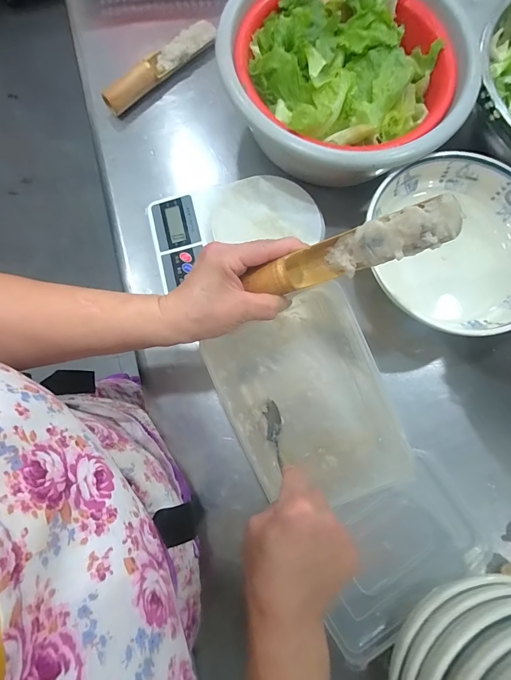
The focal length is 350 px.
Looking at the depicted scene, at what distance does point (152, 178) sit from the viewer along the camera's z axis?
49.0cm

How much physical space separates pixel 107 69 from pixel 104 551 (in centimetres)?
69.2

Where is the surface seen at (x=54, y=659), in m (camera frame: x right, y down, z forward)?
(-0.077, 0.122, 0.132)

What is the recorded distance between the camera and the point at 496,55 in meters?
0.43

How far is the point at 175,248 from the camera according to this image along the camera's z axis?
17.69 inches

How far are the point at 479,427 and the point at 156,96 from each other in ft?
2.10

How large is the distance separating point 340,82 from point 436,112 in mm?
118

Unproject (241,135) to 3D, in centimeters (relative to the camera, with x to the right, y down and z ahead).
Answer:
(-2.0, -28.9, 48.9)

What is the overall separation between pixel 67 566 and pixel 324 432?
0.29 metres

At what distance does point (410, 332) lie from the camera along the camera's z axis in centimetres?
45.5

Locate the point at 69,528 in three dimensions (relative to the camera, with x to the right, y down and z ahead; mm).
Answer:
(-89, 90, 165)

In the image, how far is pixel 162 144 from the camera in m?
0.50

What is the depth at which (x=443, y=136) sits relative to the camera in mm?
385

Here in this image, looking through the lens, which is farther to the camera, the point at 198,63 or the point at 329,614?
the point at 198,63

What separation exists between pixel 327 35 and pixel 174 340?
1.480 feet

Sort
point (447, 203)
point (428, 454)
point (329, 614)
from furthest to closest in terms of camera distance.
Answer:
point (428, 454), point (329, 614), point (447, 203)

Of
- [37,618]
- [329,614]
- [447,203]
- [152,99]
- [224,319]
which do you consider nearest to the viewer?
[37,618]

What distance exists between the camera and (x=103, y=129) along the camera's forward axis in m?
0.52

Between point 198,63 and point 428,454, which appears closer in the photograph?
point 428,454

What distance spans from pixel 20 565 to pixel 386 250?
10.61 inches

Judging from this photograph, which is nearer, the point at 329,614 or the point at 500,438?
the point at 329,614

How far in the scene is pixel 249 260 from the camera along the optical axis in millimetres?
286

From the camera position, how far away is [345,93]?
407 millimetres
